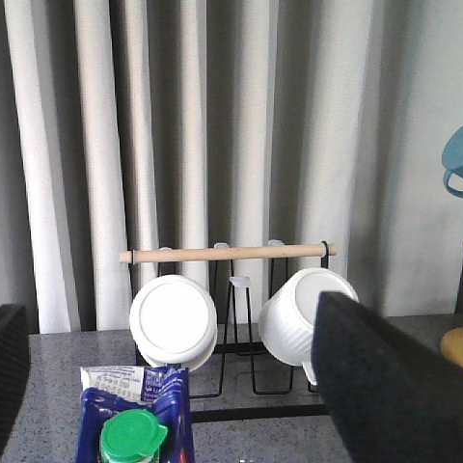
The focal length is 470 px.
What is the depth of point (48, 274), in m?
0.67
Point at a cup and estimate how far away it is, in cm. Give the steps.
Pixel: (286, 322)
Edges: (281, 361), (327, 269)
Size in the image = √((327 − 281)² + (361 − 269)²) = 103 px
True size ≈ 11.5 cm
Depth = focal length × true size ÷ size in the image = 470 × 11.5 ÷ 103 = 52.5 cm
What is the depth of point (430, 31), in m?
0.62
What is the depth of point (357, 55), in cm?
58.3
